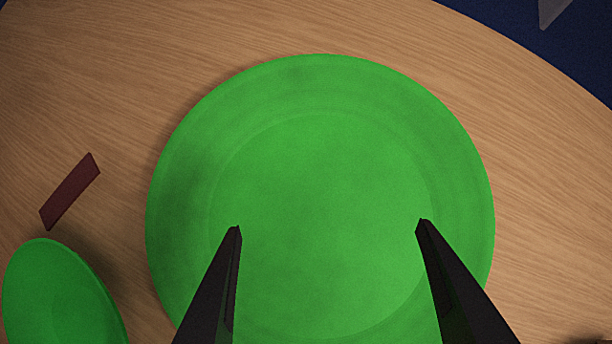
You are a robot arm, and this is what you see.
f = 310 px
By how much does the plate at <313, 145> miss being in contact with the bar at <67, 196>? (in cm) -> 7
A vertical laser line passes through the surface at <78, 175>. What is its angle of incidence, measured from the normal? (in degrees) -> 0
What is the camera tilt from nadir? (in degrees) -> 12
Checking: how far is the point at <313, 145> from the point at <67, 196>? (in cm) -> 22
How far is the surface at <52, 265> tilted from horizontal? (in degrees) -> 40
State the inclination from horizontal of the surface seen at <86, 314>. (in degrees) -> 0
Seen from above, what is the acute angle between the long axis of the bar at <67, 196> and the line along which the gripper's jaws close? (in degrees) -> 39
